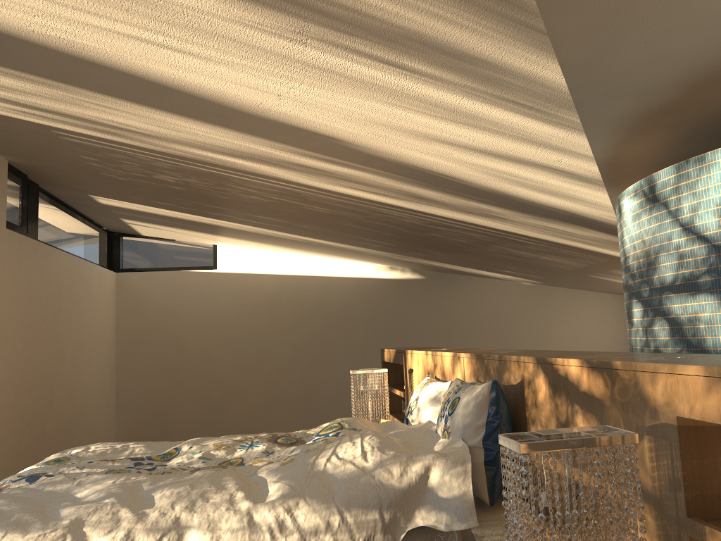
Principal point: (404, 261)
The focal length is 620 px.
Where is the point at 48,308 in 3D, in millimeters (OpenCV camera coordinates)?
(-2939, 389, 5149)

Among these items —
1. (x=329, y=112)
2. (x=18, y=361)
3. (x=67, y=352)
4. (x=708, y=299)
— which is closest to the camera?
(x=708, y=299)

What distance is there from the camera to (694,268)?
8.31 feet

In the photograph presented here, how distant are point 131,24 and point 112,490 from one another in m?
1.65

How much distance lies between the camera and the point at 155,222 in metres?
6.37

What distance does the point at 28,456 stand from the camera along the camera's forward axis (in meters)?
4.67

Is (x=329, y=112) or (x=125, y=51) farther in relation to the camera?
(x=329, y=112)

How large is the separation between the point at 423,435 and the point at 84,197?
435 centimetres

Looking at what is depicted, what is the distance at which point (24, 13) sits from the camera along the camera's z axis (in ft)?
7.51

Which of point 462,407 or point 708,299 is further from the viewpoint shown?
point 708,299

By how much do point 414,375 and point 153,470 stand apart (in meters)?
1.98

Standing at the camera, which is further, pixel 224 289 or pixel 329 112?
pixel 224 289

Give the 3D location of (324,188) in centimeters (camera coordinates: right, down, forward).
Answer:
(-55, -51, 434)

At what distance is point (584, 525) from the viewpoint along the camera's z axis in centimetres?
115

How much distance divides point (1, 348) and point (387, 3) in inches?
151

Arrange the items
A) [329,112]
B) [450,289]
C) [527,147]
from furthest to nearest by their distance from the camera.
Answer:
[450,289]
[527,147]
[329,112]

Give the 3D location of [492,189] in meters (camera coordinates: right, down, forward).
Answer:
(0.56, -0.46, 3.93)

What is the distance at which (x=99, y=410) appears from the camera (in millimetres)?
6400

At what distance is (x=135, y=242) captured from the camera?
24.0 ft

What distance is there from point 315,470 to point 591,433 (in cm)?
111

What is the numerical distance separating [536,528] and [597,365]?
64cm

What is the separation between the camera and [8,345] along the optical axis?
4.40 metres

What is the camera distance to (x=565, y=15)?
1.97 metres
